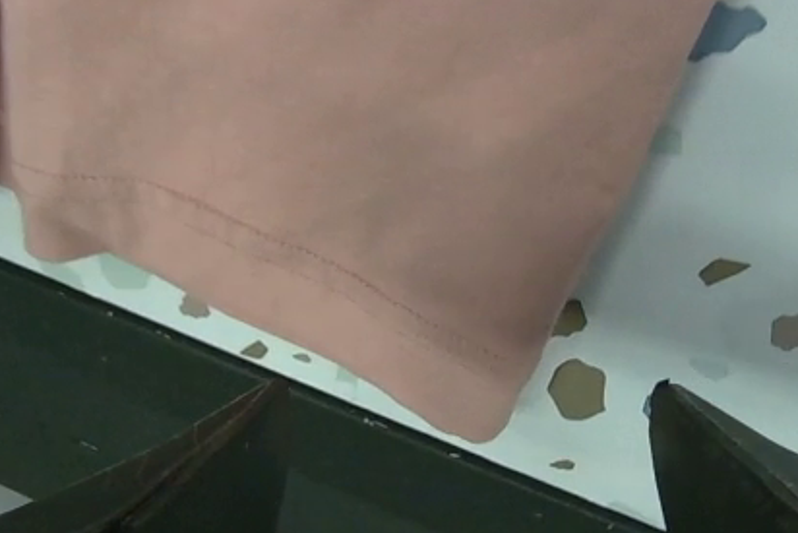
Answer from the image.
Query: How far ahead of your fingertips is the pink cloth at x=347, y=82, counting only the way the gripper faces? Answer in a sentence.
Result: The remaining forward travel before the fingers are even with the pink cloth at x=347, y=82 is 6 cm.
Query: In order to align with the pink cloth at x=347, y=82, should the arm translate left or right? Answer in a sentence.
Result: For alignment with the pink cloth at x=347, y=82, the direction of travel is left.
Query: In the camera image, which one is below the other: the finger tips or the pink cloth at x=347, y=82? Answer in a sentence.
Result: The finger tips appear below the pink cloth at x=347, y=82 in the camera image.
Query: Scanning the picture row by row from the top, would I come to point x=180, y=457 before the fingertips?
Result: No.
